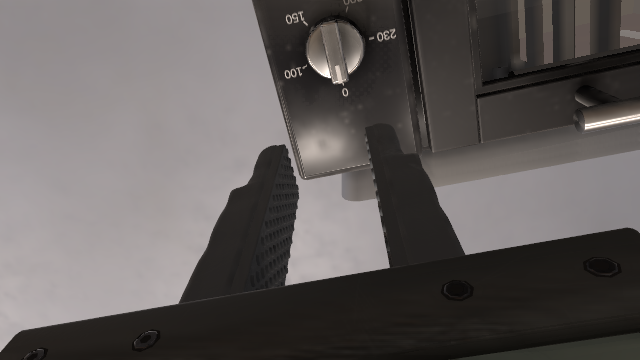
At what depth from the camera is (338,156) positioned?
0.264m

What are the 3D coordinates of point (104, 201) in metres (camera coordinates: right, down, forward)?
(-0.340, 0.034, 0.699)

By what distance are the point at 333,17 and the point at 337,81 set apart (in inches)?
1.30

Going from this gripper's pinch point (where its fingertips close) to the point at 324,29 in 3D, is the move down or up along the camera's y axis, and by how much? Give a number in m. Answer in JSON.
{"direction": "up", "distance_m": 0.064}

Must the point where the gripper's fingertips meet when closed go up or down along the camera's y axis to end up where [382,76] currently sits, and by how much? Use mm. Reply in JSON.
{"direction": "up", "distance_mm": 49}

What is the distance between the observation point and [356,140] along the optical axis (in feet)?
0.852

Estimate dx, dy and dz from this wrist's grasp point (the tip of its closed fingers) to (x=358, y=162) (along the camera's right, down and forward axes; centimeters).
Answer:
(1.9, -0.3, 8.0)

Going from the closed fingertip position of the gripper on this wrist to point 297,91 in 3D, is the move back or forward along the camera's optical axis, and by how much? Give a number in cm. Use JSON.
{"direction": "forward", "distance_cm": 6.4}

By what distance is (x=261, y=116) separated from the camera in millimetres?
631

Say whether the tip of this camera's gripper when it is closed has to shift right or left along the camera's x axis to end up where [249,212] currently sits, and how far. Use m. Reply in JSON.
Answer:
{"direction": "left", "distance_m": 0.025}

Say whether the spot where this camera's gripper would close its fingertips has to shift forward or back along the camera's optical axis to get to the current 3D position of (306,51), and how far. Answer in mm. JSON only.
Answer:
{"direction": "forward", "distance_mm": 42}

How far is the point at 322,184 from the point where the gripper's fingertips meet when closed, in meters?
0.485

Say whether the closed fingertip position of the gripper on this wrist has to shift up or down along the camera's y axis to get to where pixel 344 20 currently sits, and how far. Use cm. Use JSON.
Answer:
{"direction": "up", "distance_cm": 7.2}

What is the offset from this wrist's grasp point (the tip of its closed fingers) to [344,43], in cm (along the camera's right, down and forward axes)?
(0.8, -6.1, 3.9)

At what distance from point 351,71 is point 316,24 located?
0.097 feet

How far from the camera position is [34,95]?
633 millimetres

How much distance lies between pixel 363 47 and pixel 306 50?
2.9 centimetres

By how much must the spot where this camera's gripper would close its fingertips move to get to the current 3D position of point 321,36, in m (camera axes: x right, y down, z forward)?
(-0.004, -0.064, 0.038)

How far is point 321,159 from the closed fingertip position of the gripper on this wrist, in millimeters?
80

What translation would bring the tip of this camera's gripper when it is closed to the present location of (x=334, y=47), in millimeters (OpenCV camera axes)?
(3, -56, 29)
